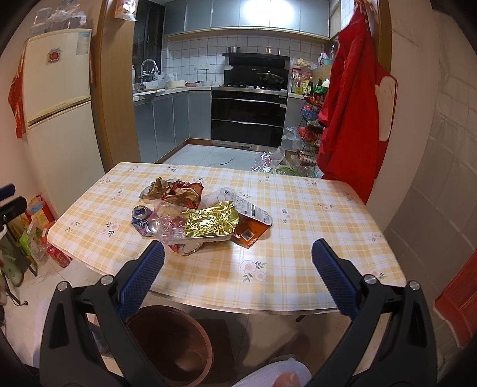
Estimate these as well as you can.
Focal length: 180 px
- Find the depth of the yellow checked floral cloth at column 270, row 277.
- 39.1 centimeters.
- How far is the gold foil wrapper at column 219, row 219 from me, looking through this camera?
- 42.4 centimeters.
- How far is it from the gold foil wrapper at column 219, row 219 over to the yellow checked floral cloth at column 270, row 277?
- 18.3 centimeters.
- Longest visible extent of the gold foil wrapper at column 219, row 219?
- 12.4 centimeters.
